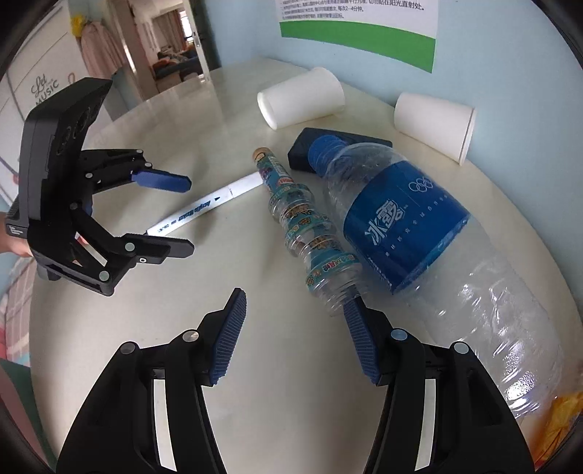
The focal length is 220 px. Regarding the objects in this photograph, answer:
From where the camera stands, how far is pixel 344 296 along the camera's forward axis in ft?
0.32

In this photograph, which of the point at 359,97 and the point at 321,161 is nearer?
the point at 321,161

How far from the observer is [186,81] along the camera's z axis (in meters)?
0.55

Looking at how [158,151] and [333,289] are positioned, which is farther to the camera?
[158,151]

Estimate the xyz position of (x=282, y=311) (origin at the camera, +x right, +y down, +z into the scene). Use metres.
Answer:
(-0.008, 0.044, 0.132)

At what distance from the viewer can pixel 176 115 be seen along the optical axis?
351 mm

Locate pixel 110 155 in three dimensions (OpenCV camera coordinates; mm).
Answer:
(-169, -76, 143)

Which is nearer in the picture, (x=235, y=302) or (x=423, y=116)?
(x=235, y=302)

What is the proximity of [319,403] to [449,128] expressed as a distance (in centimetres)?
24.5

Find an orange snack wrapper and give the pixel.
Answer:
(561, 412)

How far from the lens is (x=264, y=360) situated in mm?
116

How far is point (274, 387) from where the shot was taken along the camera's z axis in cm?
10.6

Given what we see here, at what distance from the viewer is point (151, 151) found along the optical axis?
0.28 m

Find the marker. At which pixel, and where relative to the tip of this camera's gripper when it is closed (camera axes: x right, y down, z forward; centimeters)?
(202,209), offset (-8.0, -6.2, 5.2)

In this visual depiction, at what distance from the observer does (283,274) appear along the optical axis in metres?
0.14

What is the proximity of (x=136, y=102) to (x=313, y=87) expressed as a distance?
2.48 meters

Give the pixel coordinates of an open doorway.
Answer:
(175, 47)

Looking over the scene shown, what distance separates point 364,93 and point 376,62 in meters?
0.06

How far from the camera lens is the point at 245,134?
0.824ft

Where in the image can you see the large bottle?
[401,226]

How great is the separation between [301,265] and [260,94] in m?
0.20
